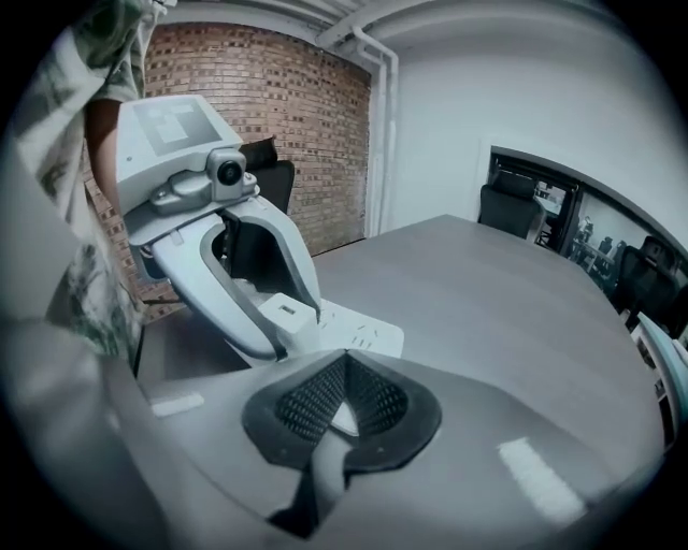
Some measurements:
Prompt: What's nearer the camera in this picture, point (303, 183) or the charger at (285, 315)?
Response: The charger at (285, 315).

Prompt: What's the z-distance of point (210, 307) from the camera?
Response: 0.071 meters.

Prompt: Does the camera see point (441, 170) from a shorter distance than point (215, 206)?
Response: No.

